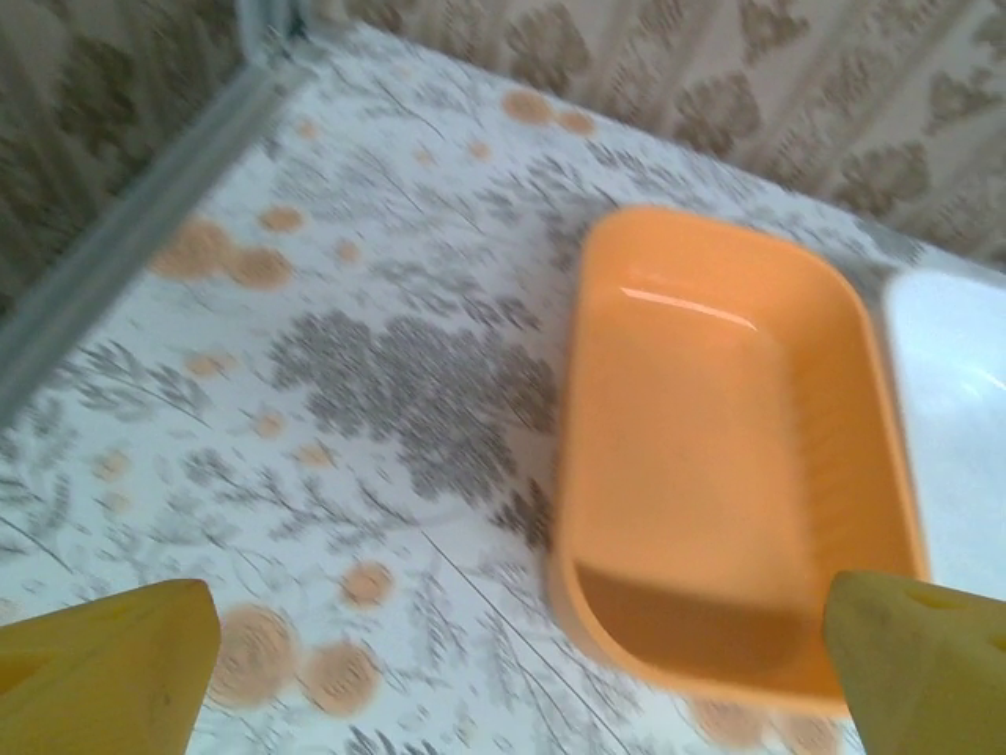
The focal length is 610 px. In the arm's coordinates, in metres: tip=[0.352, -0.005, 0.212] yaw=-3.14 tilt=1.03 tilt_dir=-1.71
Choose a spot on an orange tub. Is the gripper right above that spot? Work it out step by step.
Orange tub: pixel (731, 471)
Going straight down, the gripper lands at: (412, 703)
Offset right in the picture ~ 0.167 m
Offset up in the picture ~ 0.116 m
Picture right, in the arm's axes = (cos(yaw), sin(yaw)) = (cos(-3.14), sin(-3.14)) = (-1.000, -0.002)
Picture up, in the arm's axes = (-sin(yaw), cos(yaw)) = (0.002, -1.000)
Move = offset right * picture right + offset up * picture up = 0.167 * (-1.000, -0.002) + 0.116 * (0.002, -1.000) = (-0.167, -0.116) m
New position = tip + move = (0.352, -0.005) + (-0.167, -0.116) = (0.185, -0.121) m
Distance to move = sqrt((-0.167)**2 + (-0.116)**2) = 0.203 m
Lined up (within 0.02 m)? 0.203 >= 0.02, so no
